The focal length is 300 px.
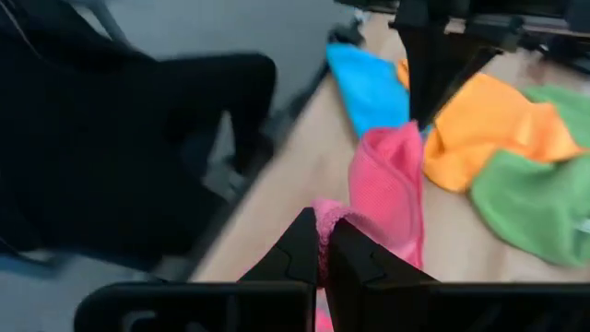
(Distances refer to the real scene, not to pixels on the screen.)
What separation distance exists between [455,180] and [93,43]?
787 mm

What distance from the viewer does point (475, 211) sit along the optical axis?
41.8 centimetres

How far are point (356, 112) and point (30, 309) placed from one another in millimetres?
1074

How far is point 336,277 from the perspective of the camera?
8.0 cm

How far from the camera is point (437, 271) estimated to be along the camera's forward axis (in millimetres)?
381

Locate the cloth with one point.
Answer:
[392, 180]

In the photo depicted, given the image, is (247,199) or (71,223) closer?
(247,199)

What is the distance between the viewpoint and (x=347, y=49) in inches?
18.98

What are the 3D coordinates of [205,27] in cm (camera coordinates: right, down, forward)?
(-45.8, -74.4, 157.6)

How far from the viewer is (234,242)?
0.38 m

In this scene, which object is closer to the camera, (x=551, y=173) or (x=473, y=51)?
(x=473, y=51)

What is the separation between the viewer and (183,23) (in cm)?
157.7

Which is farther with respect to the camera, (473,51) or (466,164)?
(466,164)

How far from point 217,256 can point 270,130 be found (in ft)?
0.56

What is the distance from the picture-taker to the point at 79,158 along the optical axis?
0.61 metres

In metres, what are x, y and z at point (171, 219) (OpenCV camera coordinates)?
(-0.247, 0.107, 0.616)

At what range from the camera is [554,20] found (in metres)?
0.16

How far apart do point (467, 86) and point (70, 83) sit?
79.8 centimetres
